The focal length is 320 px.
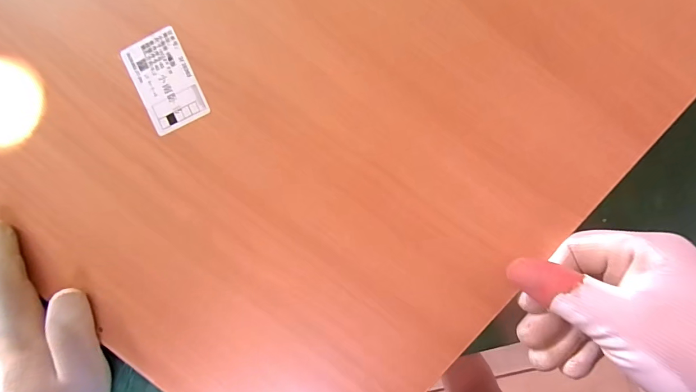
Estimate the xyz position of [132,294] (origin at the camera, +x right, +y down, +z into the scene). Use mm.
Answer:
(-159, 72, 236)

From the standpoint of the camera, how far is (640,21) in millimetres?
181

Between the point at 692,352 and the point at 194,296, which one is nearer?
the point at 692,352

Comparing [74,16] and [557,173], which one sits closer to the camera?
[557,173]

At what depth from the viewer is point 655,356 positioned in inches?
5.79

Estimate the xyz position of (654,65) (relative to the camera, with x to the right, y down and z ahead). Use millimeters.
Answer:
(175, -74, 182)

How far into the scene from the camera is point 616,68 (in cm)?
18.4

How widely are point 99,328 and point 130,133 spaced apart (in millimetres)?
144

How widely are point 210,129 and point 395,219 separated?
0.14 m

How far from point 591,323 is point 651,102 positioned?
13.1 centimetres

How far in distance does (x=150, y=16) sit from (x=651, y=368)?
1.129 feet

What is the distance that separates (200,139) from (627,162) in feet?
0.88

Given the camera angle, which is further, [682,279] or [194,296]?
[194,296]

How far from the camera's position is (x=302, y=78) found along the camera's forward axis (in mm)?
203

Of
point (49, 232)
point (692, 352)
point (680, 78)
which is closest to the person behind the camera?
point (692, 352)

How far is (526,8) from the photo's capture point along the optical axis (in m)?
0.18

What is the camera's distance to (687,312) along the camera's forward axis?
5.91 inches

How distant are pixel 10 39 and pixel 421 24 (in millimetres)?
280

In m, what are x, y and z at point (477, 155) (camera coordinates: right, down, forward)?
(0.080, -0.025, 0.198)

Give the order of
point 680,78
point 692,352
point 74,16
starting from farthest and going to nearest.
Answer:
point 74,16 > point 680,78 > point 692,352

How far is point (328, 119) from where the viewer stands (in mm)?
205

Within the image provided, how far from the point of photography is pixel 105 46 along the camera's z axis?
0.21 meters

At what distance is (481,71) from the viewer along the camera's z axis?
191mm
